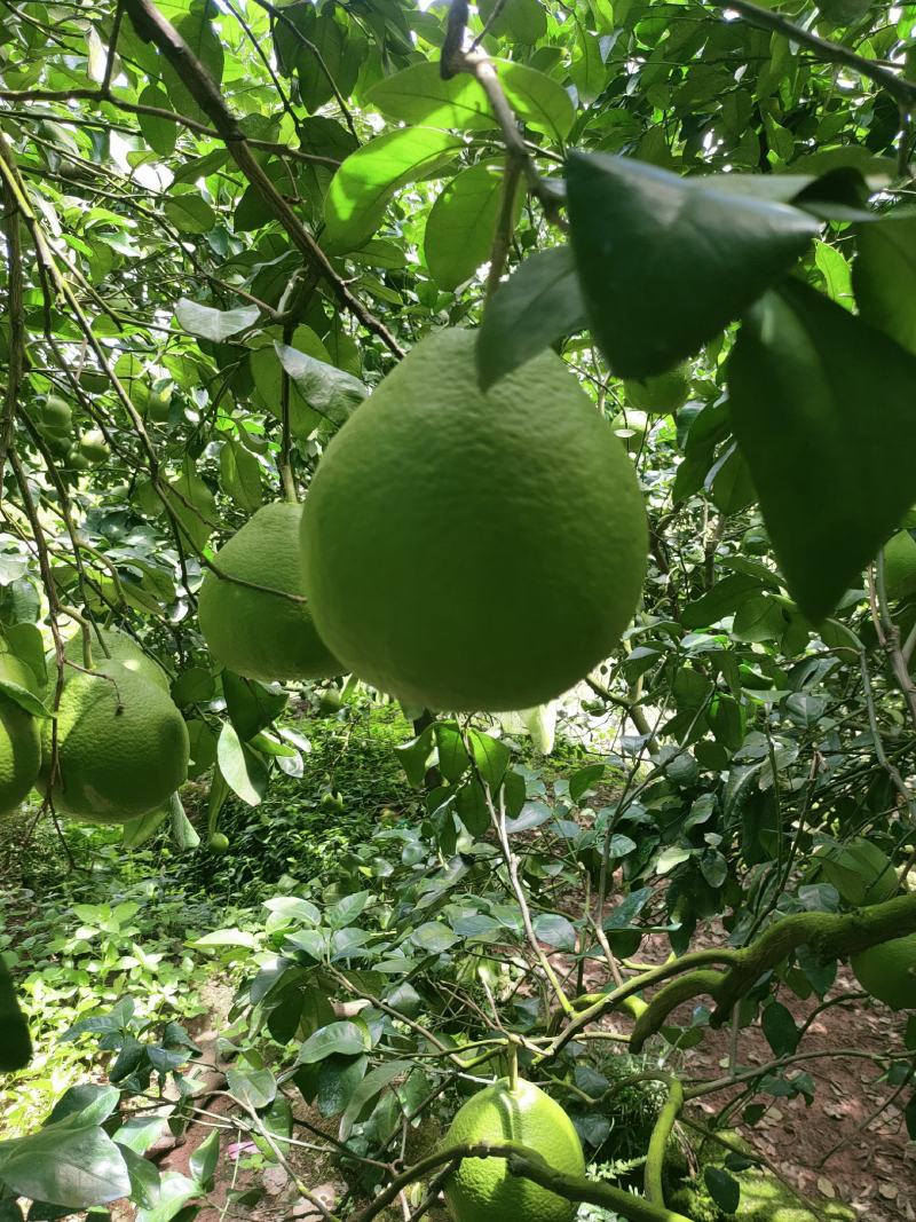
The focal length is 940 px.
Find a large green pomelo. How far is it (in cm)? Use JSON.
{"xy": [474, 534], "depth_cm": 42.0}
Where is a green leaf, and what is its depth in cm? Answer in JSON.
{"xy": [670, 258], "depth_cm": 29.5}
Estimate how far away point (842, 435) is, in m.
0.34
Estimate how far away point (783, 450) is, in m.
0.35
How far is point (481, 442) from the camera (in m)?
0.44
